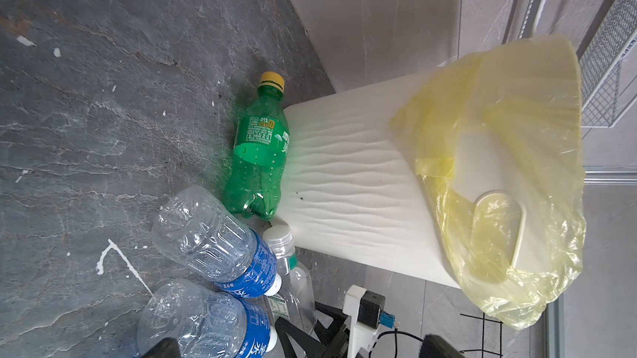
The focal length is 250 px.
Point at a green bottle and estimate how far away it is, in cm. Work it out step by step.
Position in the image: (251, 196)
Edges: (247, 216), (278, 74)
Apparent span = √((278 - 247)² + (216 - 74)²) = 145 px
Real span ≈ 16.1 cm
Distance = focal length · real span / apparent span = 250 · 16.1 / 145 = 27.8 cm
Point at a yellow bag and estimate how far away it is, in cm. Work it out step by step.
Position in the image: (505, 96)
Edges: (467, 55), (567, 286)
Apparent span = √((567 - 467)² + (286 - 55)²) = 252 px
Real span ≈ 20.3 cm
Distance = focal length · real span / apparent span = 250 · 20.3 / 252 = 20.1 cm
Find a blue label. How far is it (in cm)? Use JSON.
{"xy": [253, 349], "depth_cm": 25.4}
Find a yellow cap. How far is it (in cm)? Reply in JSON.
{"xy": [270, 79], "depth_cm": 29.2}
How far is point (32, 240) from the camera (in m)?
0.158
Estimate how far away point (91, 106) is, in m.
0.178
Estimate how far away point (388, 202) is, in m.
0.247
